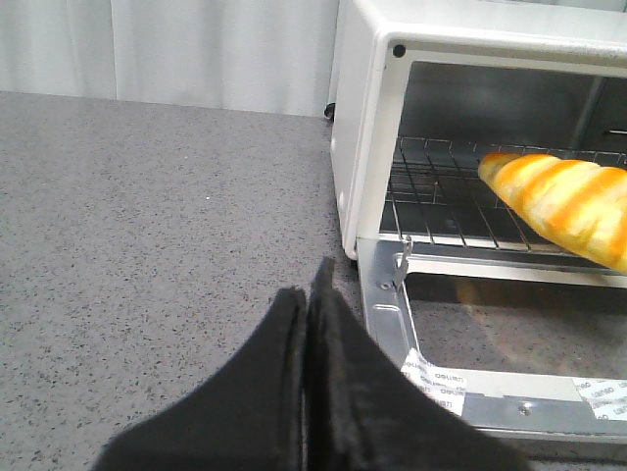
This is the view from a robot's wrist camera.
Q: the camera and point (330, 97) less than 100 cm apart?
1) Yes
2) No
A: 1
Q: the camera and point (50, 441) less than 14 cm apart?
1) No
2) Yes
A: 1
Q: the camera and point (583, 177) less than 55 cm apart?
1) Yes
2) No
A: 1
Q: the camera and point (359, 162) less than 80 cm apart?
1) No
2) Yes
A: 2
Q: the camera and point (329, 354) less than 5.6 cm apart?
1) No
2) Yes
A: 1
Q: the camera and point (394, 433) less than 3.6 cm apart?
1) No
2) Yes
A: 1
